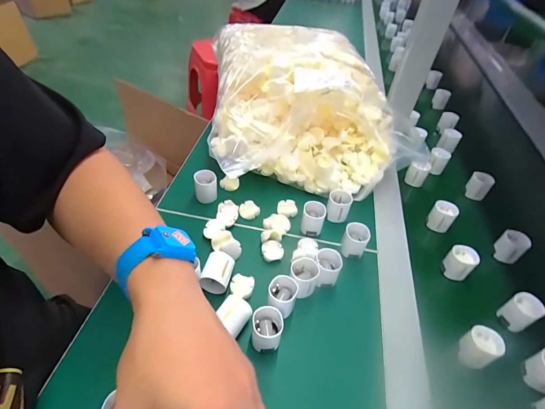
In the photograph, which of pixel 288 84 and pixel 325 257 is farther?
pixel 288 84

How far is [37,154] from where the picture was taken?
0.873ft

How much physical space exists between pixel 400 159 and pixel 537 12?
2165 mm

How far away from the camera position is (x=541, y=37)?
159.4 cm

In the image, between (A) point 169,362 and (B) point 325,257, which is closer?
(A) point 169,362

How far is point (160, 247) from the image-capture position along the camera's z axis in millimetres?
242

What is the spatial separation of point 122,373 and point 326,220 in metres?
0.311

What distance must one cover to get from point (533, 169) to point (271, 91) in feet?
1.720

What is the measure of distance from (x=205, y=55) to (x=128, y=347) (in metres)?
1.437

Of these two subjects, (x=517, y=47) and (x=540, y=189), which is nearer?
(x=540, y=189)

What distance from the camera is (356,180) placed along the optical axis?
1.559 ft

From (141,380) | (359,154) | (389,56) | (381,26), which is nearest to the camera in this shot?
(141,380)

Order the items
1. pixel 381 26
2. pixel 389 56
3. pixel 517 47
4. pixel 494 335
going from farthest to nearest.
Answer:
pixel 517 47 > pixel 381 26 > pixel 389 56 > pixel 494 335

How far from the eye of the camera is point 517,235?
437 millimetres

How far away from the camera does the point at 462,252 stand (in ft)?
1.355

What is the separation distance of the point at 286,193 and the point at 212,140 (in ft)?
0.415

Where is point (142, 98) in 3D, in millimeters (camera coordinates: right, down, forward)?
(-359, -293, 913)

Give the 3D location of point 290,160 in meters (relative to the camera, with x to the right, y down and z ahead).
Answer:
(0.026, -0.063, 0.470)

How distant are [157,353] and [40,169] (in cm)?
18.8

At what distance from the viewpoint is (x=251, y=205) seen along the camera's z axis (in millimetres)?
451

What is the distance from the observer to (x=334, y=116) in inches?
19.96

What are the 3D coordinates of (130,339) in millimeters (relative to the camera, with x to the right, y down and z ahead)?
(-90, 85, 208)

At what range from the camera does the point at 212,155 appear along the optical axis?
0.449m
